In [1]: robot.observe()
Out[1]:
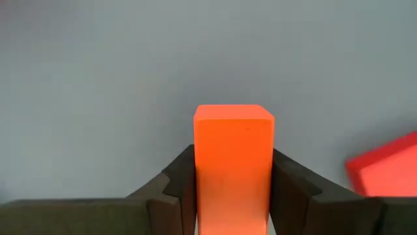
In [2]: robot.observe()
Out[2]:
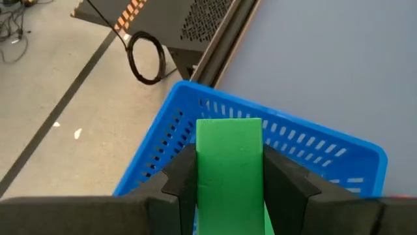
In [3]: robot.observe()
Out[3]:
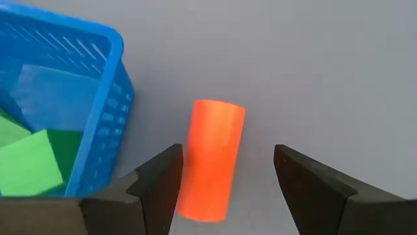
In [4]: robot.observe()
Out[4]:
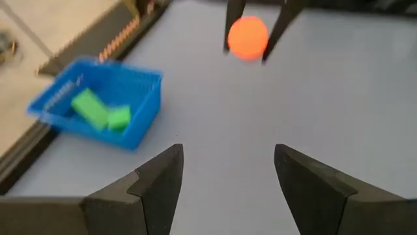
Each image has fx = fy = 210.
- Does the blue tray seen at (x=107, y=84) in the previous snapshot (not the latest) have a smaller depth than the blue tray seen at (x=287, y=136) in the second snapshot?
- Yep.
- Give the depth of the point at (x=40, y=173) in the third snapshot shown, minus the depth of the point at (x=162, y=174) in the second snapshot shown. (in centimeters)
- 2.8 centimetres.
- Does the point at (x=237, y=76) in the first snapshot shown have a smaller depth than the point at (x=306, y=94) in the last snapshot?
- Yep.
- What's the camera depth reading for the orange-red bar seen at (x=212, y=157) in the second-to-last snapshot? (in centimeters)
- 10.7 centimetres.
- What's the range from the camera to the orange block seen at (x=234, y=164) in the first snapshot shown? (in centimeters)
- 8.9 centimetres.
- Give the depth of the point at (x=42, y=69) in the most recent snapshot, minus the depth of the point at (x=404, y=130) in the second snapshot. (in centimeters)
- 162.9 centimetres.
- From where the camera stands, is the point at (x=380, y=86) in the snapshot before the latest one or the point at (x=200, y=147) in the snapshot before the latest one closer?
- The point at (x=200, y=147) in the snapshot before the latest one.
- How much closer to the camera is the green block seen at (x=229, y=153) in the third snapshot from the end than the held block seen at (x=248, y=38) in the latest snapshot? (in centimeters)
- 7.7 centimetres.
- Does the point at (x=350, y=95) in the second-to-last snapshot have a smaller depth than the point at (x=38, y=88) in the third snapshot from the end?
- Yep.
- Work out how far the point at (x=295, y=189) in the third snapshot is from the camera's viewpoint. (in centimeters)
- 8.5 centimetres.
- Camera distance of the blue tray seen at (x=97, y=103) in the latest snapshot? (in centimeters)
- 32.1 centimetres.
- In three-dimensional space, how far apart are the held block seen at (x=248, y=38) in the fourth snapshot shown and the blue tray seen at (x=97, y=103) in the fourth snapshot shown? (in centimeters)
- 25.5 centimetres.
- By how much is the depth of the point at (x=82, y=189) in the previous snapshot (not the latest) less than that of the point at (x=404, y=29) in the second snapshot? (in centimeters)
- 12.8 centimetres.
